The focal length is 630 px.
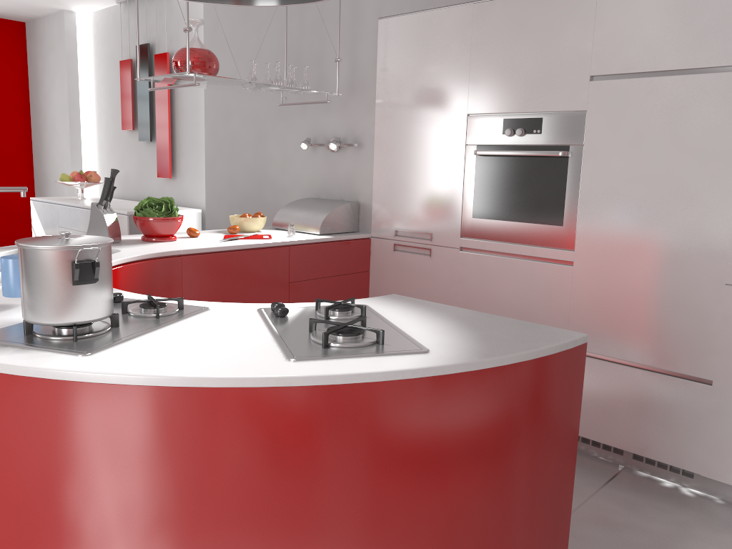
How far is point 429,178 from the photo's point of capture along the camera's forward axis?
10.7 feet

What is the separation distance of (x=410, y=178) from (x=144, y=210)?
1340mm

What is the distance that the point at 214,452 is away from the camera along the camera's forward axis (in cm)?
115

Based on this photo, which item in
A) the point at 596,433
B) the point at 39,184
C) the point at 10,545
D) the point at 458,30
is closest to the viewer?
the point at 10,545

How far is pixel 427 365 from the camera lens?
1.23 metres

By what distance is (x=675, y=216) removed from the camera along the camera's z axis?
2473 mm

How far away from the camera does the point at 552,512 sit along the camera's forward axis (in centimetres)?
151

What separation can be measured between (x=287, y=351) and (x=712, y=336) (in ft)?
6.17

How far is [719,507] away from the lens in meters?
2.45

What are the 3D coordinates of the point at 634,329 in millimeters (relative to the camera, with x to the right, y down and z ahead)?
(1112, 227, 2626)

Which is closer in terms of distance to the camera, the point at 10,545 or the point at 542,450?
the point at 10,545

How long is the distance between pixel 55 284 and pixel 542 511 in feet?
3.87

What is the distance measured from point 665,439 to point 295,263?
1.84m

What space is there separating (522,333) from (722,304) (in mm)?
1327

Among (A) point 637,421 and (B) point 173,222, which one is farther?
(B) point 173,222

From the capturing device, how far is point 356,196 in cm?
362

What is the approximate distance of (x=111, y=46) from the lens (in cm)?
579

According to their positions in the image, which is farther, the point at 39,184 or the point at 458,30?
the point at 39,184

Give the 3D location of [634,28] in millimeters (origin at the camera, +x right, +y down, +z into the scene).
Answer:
(1061, -971, 2506)

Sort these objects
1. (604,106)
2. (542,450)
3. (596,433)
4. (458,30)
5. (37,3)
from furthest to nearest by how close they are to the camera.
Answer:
(37,3) → (458,30) → (596,433) → (604,106) → (542,450)

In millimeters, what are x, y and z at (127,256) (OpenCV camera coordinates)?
(-931, -71, 2475)

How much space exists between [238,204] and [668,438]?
3.01 metres

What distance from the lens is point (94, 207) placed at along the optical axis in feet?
9.16
